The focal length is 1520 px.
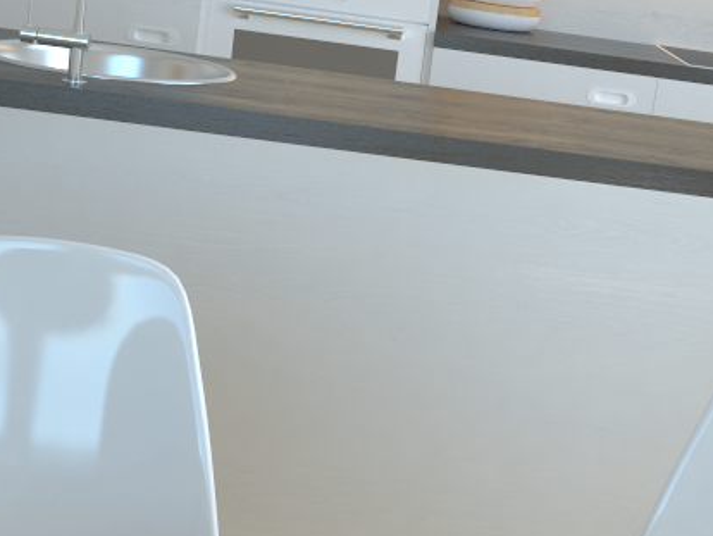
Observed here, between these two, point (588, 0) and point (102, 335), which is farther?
point (588, 0)

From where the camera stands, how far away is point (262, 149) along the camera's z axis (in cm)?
222

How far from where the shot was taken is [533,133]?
2.34 metres

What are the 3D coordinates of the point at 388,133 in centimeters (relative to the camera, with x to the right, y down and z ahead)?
(5, -19, 221)

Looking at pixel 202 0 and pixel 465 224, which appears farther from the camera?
pixel 202 0

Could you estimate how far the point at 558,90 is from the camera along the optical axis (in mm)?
3973

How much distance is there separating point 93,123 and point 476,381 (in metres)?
0.67

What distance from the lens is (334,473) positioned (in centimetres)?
233

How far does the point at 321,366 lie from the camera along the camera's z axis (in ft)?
7.52

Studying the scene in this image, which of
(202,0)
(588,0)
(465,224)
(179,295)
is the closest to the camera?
(179,295)

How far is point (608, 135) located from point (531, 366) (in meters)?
0.42

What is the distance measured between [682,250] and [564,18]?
2.39 meters

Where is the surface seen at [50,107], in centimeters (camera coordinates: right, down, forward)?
(-43, -23, 222)

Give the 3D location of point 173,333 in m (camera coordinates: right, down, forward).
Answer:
(-0.18, 0.06, 1.54)

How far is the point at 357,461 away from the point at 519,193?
0.47 metres

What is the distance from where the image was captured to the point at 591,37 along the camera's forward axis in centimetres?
451

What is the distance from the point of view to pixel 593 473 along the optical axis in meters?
2.31

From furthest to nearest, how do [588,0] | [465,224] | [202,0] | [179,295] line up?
[588,0] > [202,0] > [465,224] > [179,295]

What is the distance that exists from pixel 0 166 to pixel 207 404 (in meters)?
0.45

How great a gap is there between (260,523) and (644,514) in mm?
581

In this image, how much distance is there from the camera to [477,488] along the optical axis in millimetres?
2326

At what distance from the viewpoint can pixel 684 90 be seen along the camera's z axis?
3.96m

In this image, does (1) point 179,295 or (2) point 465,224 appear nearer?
(1) point 179,295
